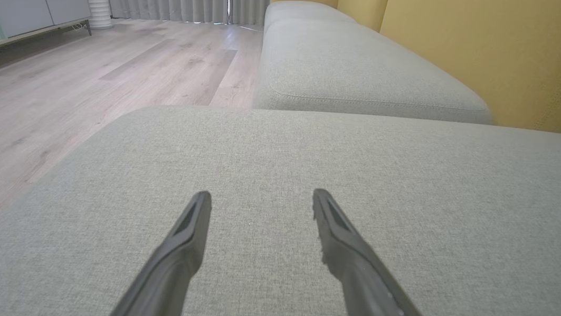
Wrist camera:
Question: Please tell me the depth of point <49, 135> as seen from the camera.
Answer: Roughly 95.4 centimetres.

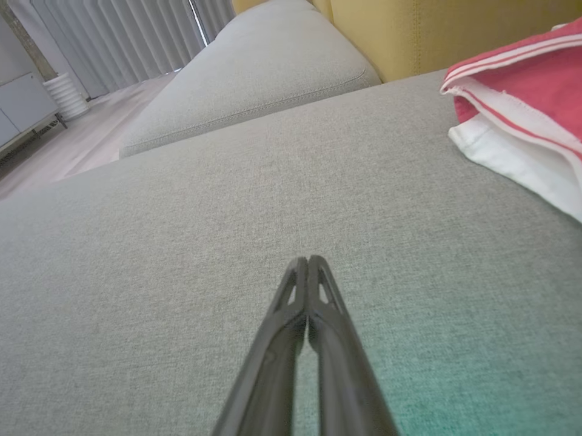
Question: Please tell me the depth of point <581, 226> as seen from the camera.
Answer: Roughly 13.6 centimetres.

